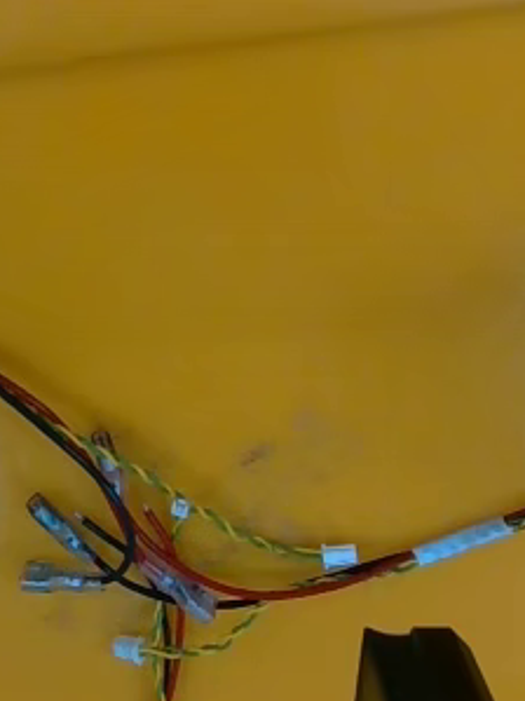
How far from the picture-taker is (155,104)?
0.596 ft

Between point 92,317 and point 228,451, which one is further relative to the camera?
point 228,451

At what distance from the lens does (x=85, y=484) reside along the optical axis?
9.05 inches

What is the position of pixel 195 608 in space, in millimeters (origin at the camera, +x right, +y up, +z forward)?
(-17, -63, 242)

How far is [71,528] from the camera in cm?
23.3

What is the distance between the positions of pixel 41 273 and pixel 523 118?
0.349ft

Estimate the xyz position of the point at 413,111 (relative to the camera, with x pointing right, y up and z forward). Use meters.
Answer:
(0.031, 0.048, 0.187)

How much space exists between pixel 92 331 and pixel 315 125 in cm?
6.8

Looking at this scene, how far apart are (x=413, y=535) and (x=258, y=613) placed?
4.6 centimetres

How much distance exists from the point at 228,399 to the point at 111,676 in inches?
3.77

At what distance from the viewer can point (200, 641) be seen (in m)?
0.259

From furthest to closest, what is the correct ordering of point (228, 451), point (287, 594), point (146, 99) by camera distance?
point (287, 594)
point (228, 451)
point (146, 99)

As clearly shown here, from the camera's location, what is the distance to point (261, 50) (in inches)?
7.00

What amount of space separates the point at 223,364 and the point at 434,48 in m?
0.083

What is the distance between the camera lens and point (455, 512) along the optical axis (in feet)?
0.792

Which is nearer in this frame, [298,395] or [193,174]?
[193,174]

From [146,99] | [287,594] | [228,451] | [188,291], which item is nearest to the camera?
[146,99]

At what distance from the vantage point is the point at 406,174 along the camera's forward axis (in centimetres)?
19.4

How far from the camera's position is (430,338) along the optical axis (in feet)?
0.705

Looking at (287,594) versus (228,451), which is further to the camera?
(287,594)

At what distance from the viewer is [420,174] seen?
19.4 centimetres

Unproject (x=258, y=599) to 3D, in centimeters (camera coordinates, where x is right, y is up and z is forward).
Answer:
(-0.2, -6.2, 24.8)

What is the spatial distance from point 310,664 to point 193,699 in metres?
0.035
